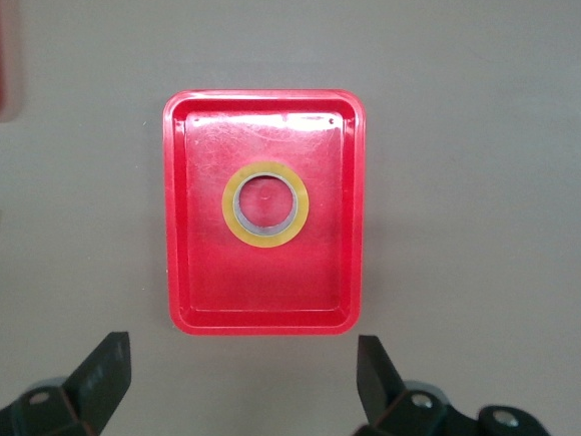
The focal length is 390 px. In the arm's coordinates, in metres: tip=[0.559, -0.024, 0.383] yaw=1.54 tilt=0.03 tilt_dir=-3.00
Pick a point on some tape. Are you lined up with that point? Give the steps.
Tape: pixel (264, 237)
Where the gripper would land: (264, 221)
Gap right in the picture: about 0.001 m
Gap up in the picture: about -0.013 m
Picture right, in the arm's axes = (cos(yaw), sin(yaw)) = (cos(1.54), sin(1.54)) = (0.031, 1.000)
Picture up, in the arm's axes = (-sin(yaw), cos(yaw)) = (-1.000, 0.031)
Move = gap right * picture right + gap up * picture up = 0.001 * (0.031, 1.000) + (-0.013) * (-1.000, 0.031) = (0.013, 0.001) m
New position = tip + move = (0.559, -0.024) + (0.013, 0.001) = (0.572, -0.023) m
Distance to move = sqrt(0.013^2 + 0.001^2) = 0.013 m
Lined up (within 0.02 m)? 0.013 < 0.02, so yes
